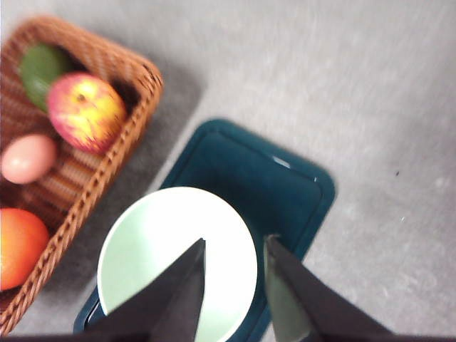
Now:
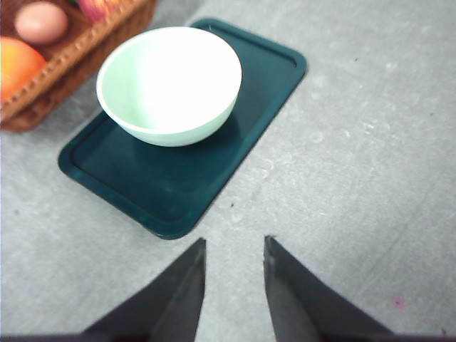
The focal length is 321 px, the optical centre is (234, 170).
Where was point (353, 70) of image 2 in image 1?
[393, 192]
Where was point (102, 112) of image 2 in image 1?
hidden
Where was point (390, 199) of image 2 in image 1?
out of view
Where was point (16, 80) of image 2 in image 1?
[13, 269]
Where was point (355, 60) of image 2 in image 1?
[396, 174]
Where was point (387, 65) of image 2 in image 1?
[438, 183]
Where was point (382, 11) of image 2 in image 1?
[434, 87]
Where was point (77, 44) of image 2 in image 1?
[68, 221]
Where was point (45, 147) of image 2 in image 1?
[60, 310]
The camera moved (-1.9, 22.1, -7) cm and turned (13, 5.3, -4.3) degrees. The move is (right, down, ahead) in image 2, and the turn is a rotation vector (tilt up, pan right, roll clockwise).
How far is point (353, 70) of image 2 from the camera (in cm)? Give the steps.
In image 1: (393, 192)
Lens distortion: small
With the camera's turn undone = (393, 192) rotated by (-13, -5.3, 4.3) degrees = (359, 276)
Disparity in y = 276 - 70 = 206 px
Pixels from centre = 276 - 170 = 106 px
Depth = (focal length * move down - pixels from centre * move ahead) / disparity = (321 * 22.1 - 106 * (-7)) / 206 = (7094.1 - (-742)) / 206 = 7836.1 / 206 = 38.0 cm
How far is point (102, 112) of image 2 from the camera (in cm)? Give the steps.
In image 1: hidden, so can't triangulate
Depth ~ 35.8 cm
